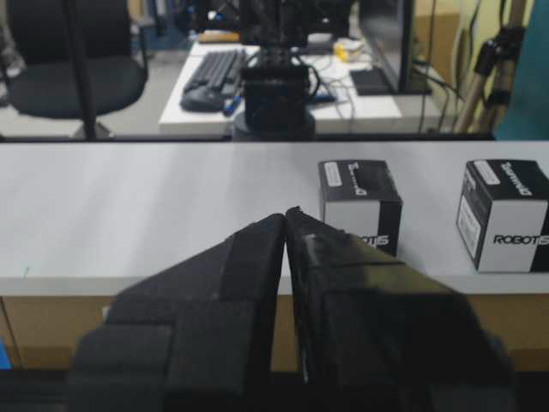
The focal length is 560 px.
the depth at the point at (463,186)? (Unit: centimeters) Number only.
38.5
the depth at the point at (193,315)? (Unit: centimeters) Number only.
8.2
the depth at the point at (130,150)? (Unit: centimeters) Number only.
53.3
